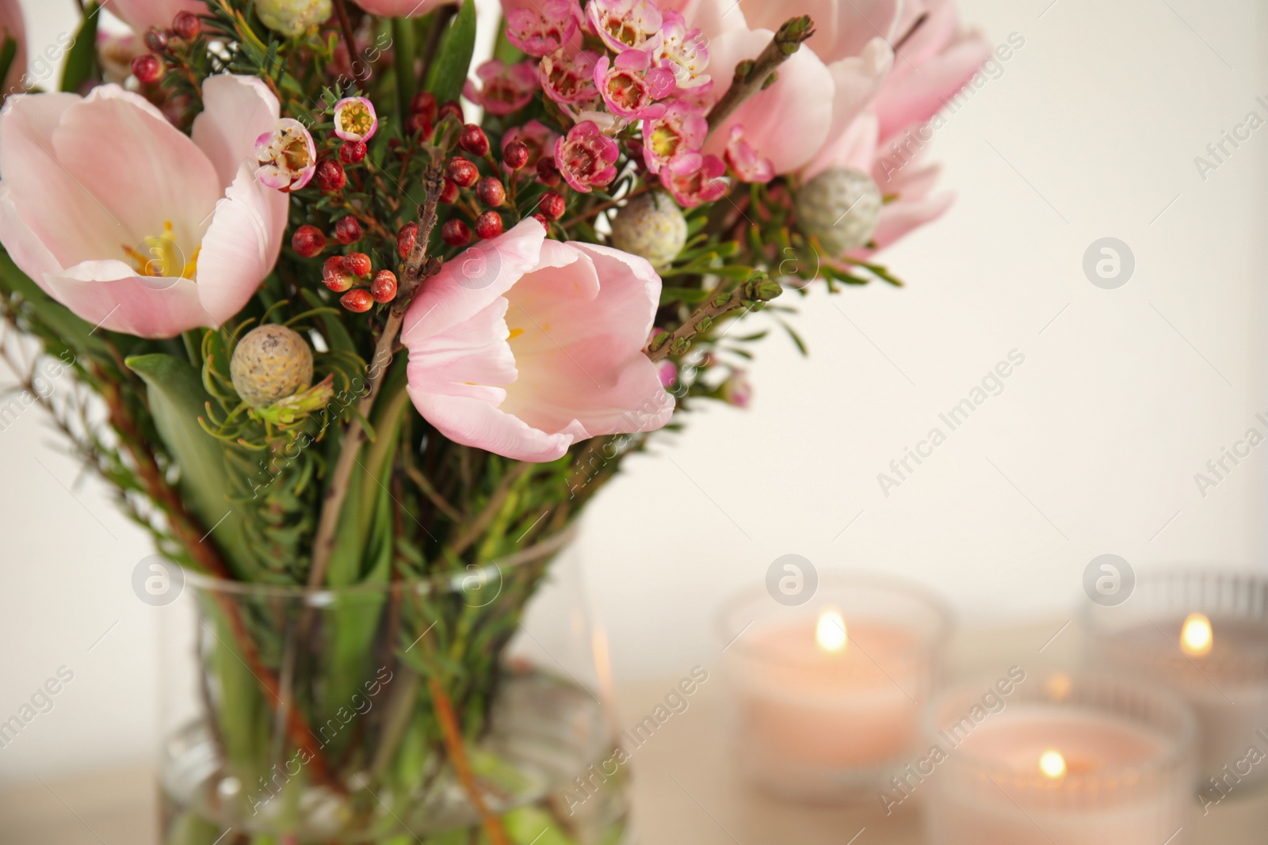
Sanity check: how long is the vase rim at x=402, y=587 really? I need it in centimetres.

10.2 cm

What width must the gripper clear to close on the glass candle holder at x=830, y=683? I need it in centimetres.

8.6 cm

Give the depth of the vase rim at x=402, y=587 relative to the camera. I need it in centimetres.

38.7 cm

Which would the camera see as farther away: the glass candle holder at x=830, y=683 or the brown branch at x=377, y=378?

the glass candle holder

